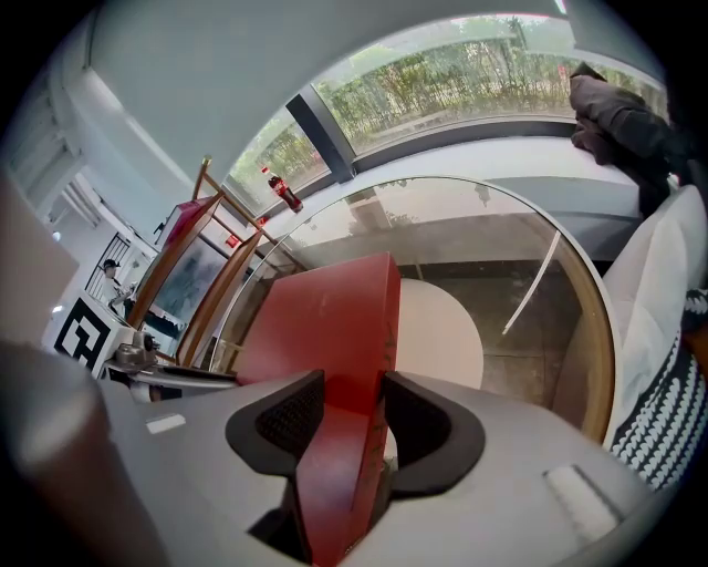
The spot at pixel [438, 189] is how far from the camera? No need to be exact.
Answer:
about 24 centimeters
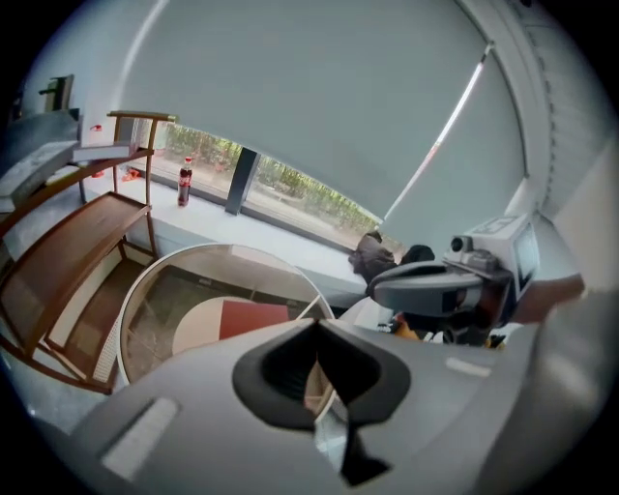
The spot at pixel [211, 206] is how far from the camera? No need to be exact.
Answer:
about 69 centimeters
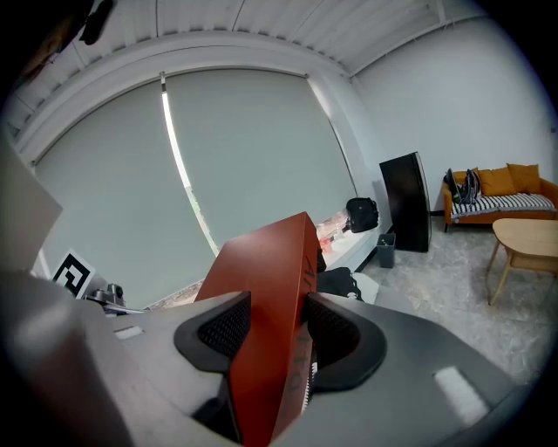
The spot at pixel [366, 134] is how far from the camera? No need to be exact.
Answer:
about 140 centimeters
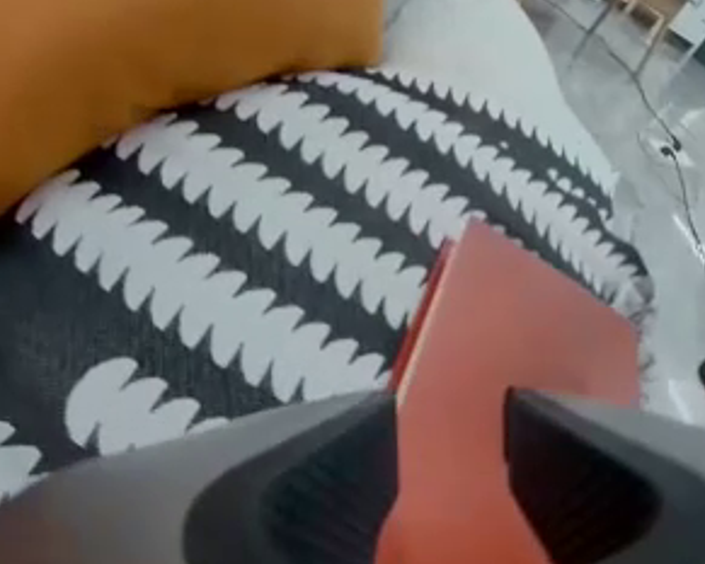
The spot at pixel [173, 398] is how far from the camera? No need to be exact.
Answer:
about 17 centimeters
